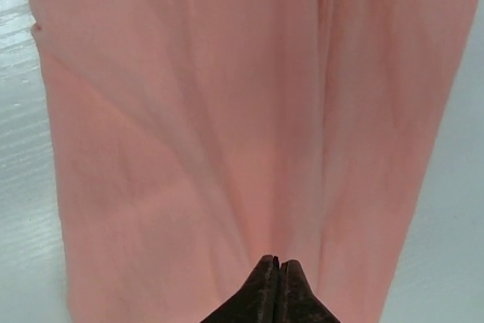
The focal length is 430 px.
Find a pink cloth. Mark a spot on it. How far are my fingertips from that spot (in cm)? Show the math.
Where the fingertips would meet: at (283, 260), depth ≈ 14.9 cm
Pink cloth: at (247, 99), depth ≈ 20.3 cm
Ahead = object depth − fingertip depth = 20.3 − 14.9 = 5.4 cm
Right of the fingertips ≈ -1.9 cm
Down from the fingertips ≈ -7.1 cm
Straight-line distance = √(ahead² + right² + down²) = √(5.4² + (-1.9)² + (-7.1)²) = 9.1 cm
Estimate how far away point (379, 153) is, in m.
0.234
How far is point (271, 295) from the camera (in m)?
0.102
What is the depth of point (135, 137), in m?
0.193
